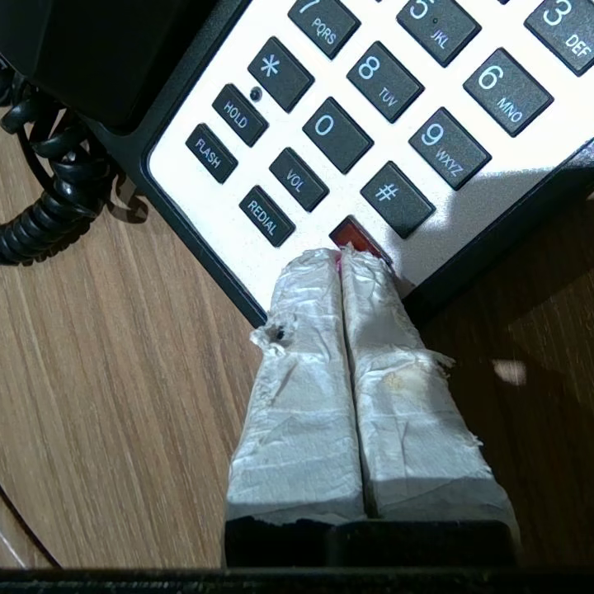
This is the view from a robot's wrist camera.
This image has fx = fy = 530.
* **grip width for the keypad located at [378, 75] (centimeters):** 1.0
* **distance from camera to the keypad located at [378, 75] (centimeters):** 11.8
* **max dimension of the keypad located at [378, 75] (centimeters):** 1.5
